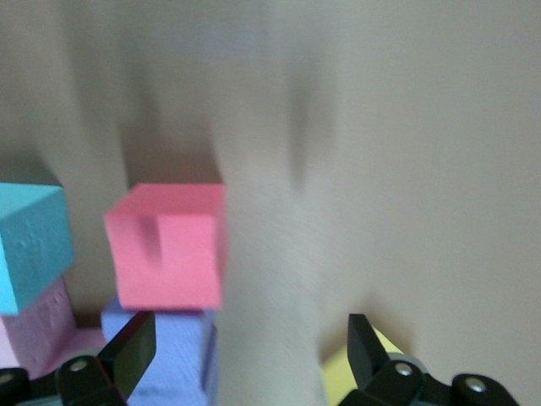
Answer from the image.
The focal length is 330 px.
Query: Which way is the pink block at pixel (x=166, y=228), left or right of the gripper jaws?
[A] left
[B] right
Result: [A] left
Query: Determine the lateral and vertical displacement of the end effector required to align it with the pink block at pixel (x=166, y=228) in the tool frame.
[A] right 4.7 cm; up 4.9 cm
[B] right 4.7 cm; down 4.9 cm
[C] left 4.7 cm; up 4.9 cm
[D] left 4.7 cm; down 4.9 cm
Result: [C] left 4.7 cm; up 4.9 cm
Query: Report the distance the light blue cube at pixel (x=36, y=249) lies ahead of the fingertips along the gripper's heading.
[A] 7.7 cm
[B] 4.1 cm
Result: [B] 4.1 cm
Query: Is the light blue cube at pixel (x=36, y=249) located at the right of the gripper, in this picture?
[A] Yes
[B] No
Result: [B] No
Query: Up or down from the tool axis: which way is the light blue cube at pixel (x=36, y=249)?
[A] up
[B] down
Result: [A] up
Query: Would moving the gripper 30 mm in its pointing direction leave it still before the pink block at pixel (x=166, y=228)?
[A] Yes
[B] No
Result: [B] No
